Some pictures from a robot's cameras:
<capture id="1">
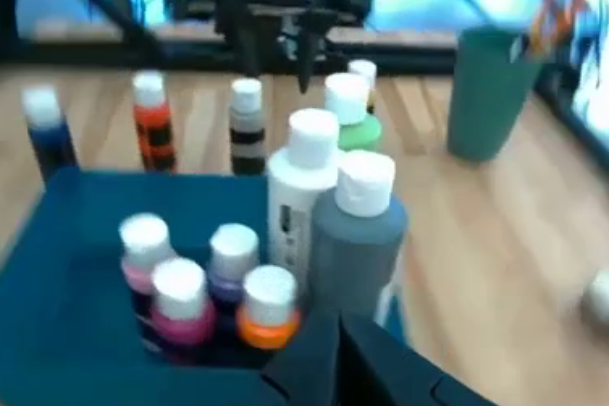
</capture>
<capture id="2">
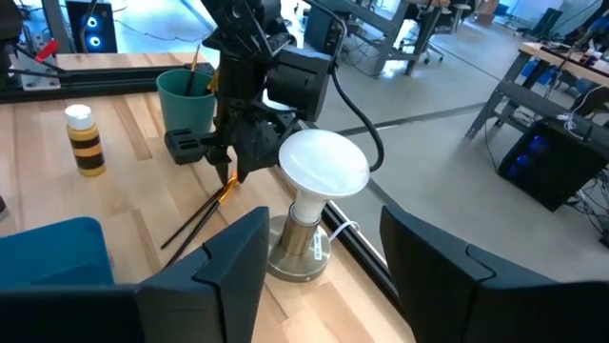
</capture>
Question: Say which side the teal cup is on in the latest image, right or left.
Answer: Left

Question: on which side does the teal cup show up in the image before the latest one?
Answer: Right

